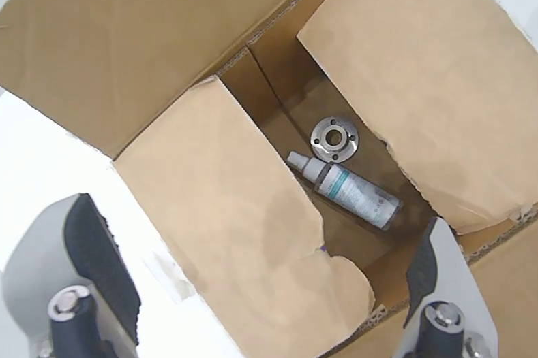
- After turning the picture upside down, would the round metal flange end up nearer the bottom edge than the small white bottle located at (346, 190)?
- Yes.
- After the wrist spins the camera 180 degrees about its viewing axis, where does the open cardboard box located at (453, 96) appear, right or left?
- Left.
